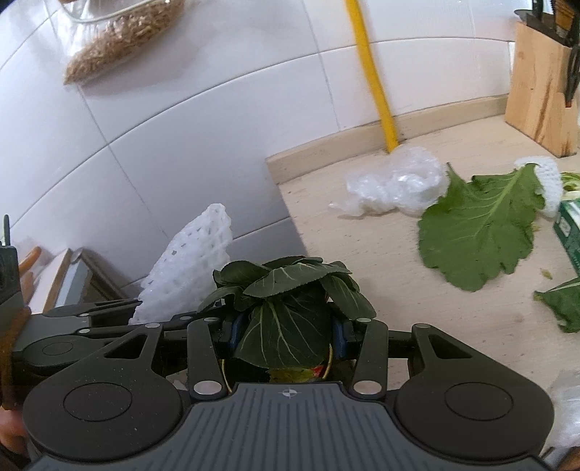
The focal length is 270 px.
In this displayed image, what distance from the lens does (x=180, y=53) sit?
0.857ft

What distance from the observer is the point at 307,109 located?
0.354m

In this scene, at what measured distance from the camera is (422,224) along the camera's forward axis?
0.248m

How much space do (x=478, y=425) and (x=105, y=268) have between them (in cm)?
55.6

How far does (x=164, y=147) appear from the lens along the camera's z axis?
13.31 inches

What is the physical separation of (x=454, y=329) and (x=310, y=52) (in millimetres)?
366

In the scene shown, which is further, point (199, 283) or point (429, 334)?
point (199, 283)

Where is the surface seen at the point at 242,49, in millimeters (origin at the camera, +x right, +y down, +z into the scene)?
(-62, -253, 280)

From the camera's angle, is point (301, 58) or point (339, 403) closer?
point (339, 403)

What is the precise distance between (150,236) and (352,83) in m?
0.403

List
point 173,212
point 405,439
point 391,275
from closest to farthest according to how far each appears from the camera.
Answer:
point 405,439 → point 391,275 → point 173,212

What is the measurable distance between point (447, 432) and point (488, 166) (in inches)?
15.20

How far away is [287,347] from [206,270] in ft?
0.279

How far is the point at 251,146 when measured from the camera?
0.370 m

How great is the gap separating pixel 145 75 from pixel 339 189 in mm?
306

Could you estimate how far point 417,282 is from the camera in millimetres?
215

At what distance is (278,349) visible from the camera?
0.106 m

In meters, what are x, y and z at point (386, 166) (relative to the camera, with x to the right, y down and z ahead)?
(0.107, -0.086, 0.278)

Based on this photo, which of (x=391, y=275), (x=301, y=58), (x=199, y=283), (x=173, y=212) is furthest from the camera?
(x=173, y=212)

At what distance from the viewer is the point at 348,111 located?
367 mm

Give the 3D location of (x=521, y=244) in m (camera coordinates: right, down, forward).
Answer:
(0.226, -0.001, 0.193)

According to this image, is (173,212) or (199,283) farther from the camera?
(173,212)

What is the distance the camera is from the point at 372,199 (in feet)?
0.894
